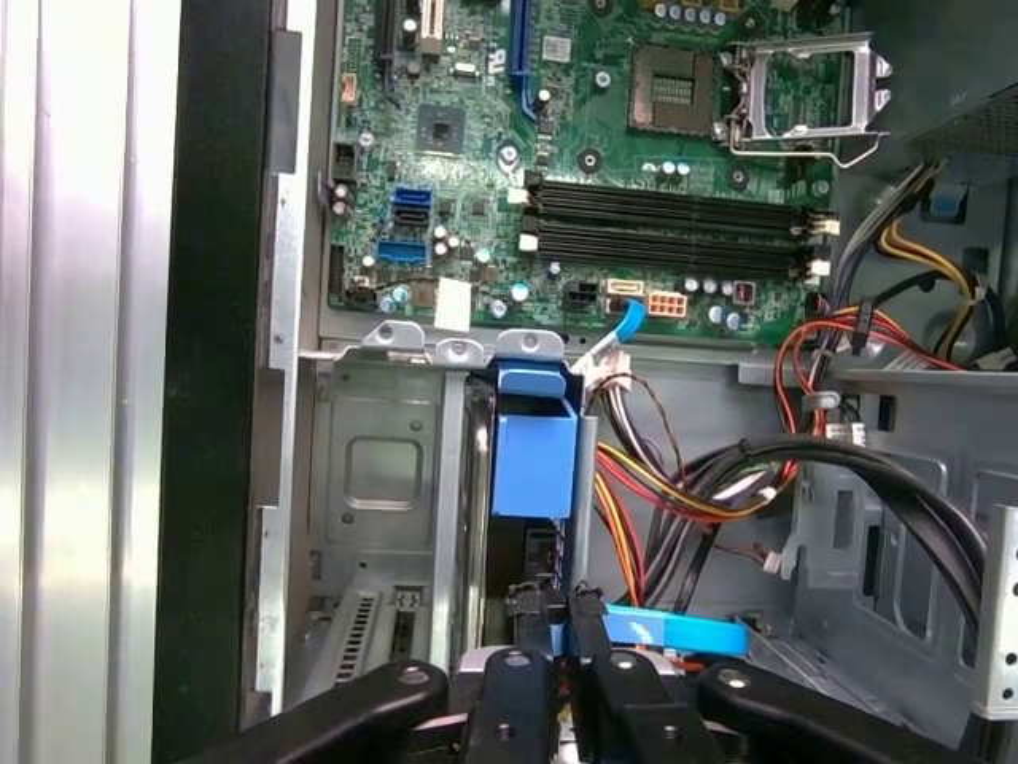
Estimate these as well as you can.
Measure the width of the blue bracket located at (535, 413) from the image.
Approx. 2.1 cm
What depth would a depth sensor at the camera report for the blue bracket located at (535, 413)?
Approx. 16.4 cm
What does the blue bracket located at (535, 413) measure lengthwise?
Approx. 4.0 cm
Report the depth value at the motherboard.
Approx. 29.8 cm
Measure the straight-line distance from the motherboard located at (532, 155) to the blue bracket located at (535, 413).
Approx. 17.9 cm
